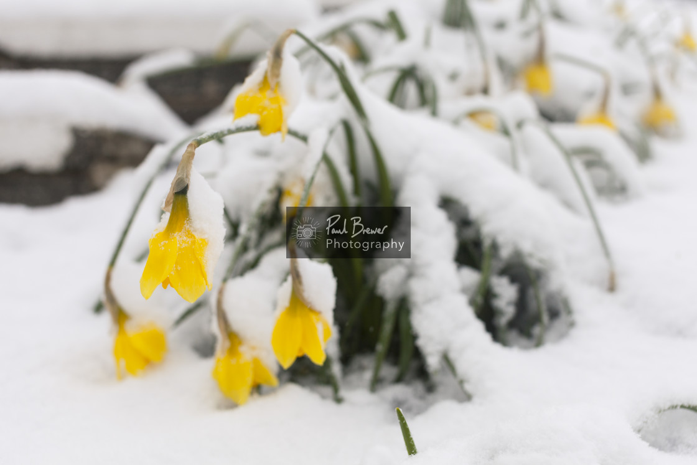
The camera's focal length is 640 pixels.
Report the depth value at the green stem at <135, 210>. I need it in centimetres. 47.8 cm.
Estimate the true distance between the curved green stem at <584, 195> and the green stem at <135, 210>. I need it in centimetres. 38.2 cm.
